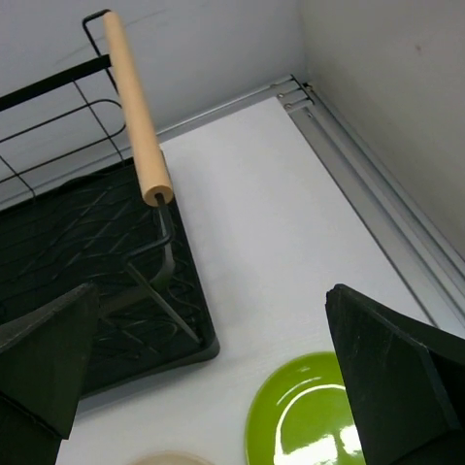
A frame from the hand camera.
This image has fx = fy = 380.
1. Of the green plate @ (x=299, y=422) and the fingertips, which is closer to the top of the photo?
The fingertips.
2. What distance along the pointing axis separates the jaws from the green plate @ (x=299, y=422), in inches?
Roughly 0.6in.
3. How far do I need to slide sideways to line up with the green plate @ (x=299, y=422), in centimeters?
7.4cm right.
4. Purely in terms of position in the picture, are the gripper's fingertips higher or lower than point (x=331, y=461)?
Higher.
